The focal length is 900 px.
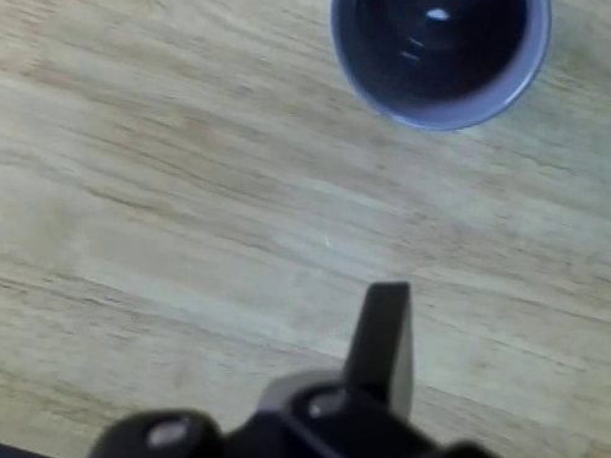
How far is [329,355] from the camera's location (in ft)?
1.768

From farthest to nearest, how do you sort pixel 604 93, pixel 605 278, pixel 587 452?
pixel 587 452, pixel 605 278, pixel 604 93

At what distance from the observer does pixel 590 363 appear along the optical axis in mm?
519

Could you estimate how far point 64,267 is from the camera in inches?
21.23

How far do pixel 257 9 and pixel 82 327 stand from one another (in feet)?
0.696

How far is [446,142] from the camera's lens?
0.483 meters

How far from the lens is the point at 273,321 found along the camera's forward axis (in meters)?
0.535

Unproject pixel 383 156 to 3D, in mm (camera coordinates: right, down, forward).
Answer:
(43, -40, 491)

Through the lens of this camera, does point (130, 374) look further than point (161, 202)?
Yes

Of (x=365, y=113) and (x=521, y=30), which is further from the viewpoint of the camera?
(x=365, y=113)

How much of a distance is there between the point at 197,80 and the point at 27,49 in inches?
3.38

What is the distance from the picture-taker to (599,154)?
0.473 meters

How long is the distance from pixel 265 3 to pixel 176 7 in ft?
0.147

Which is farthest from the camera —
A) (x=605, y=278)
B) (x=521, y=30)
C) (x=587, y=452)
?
(x=587, y=452)

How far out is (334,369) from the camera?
542 mm

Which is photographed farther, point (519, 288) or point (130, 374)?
point (130, 374)

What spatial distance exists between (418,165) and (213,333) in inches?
6.16

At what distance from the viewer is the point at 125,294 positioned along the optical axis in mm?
541

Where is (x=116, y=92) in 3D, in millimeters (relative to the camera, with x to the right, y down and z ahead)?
(-96, -72, 499)

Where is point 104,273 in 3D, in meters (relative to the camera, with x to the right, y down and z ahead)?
(-0.109, 0.025, 0.538)

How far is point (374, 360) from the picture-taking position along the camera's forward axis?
0.129m

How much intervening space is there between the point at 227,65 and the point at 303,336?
0.161 metres

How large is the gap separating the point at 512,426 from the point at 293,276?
0.163 metres
